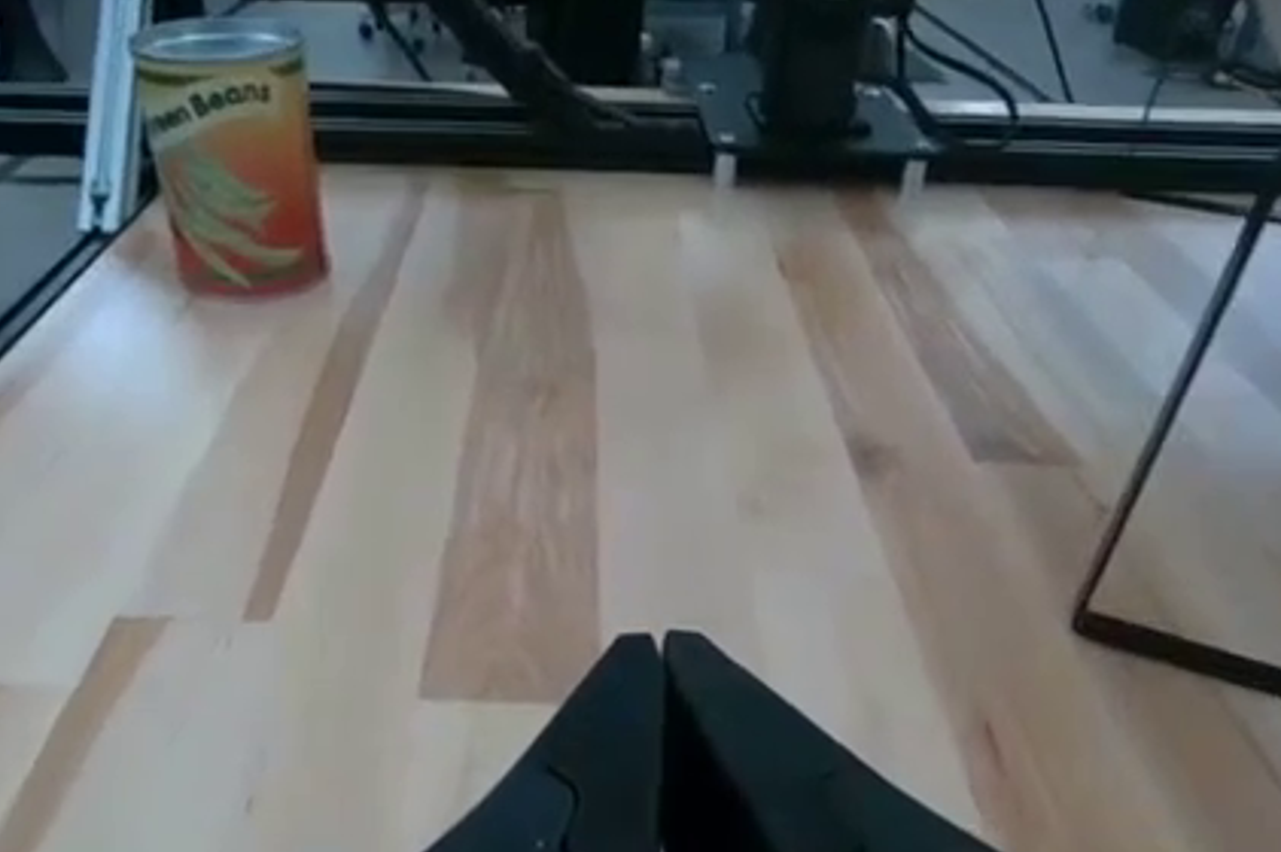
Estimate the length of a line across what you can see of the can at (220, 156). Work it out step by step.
Real size ≈ 6.2 cm
Opposite edges: (157, 164), (311, 146)
Size in the image = √((311 − 157)² + (164 − 146)²) = 155 px
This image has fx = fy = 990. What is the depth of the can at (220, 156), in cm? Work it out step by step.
Depth = focal length × real size ÷ size in the image = 990 × 6.2 ÷ 155 = 39.6 cm
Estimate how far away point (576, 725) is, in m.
0.080
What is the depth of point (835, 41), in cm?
53.8
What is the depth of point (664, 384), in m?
0.385
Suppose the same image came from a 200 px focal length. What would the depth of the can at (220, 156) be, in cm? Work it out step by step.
Depth = focal length × real size ÷ size in the image = 200 × 6.2 ÷ 155 = 8.0 cm
